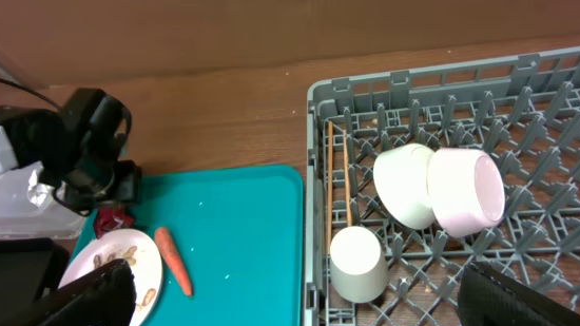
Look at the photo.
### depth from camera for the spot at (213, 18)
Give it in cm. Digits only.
68.6

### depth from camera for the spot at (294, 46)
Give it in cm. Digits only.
72.2

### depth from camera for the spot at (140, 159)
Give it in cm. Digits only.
71.3

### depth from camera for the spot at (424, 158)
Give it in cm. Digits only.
43.9

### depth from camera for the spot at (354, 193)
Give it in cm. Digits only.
54.3

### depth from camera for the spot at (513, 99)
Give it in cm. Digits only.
55.8

